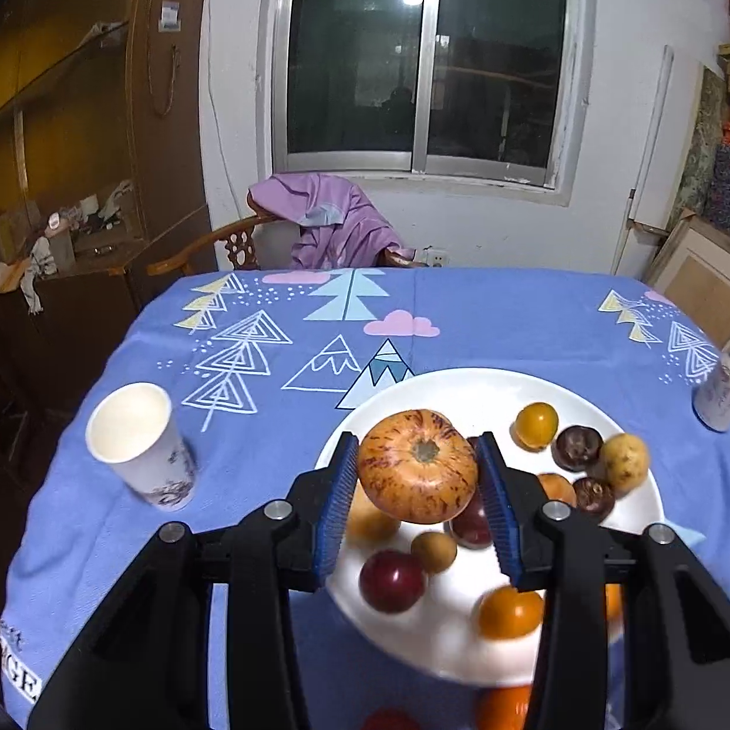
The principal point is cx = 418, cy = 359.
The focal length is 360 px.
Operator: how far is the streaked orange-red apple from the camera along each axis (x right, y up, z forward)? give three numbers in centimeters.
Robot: (0.1, -3.4, 10.4)
